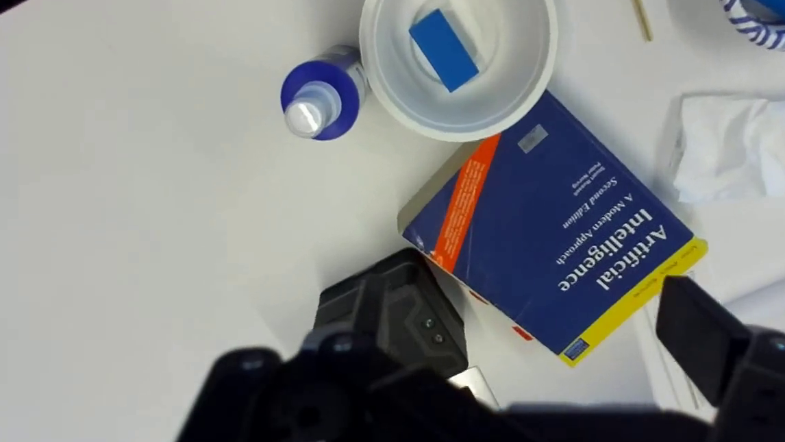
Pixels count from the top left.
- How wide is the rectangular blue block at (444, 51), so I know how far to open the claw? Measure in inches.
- Looks like 1.3 in.
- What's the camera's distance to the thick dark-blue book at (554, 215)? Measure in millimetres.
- The camera is 482 mm from the thick dark-blue book at (554, 215).
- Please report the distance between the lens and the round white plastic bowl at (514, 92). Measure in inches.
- 17.2 in or so.
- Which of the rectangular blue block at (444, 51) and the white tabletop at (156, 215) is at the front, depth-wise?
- The rectangular blue block is in front.
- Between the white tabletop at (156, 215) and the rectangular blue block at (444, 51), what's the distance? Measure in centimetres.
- It's about 33.5 cm.
